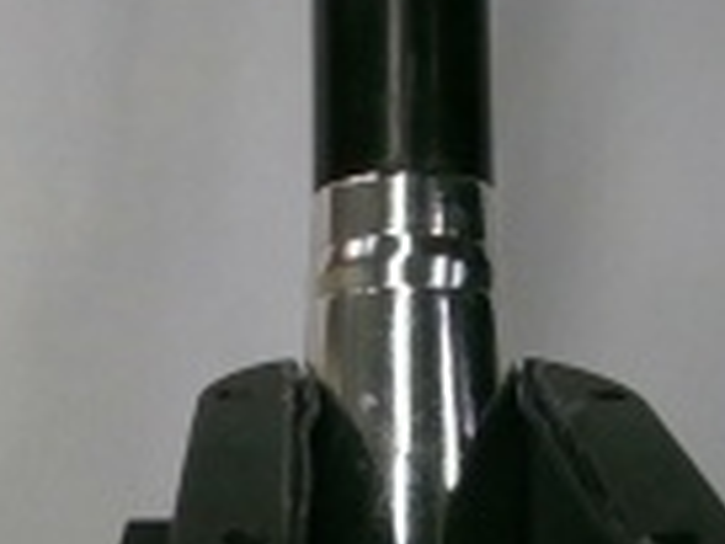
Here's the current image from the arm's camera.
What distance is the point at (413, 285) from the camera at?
Somewhere near 8.5cm.
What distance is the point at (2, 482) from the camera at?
Somewhere near 17.2cm.
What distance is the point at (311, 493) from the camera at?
Somewhere near 8.6cm.
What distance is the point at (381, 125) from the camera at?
Somewhere near 8.8cm.
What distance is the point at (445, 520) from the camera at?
Somewhere near 8.3cm.
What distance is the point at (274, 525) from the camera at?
Somewhere near 7.2cm.
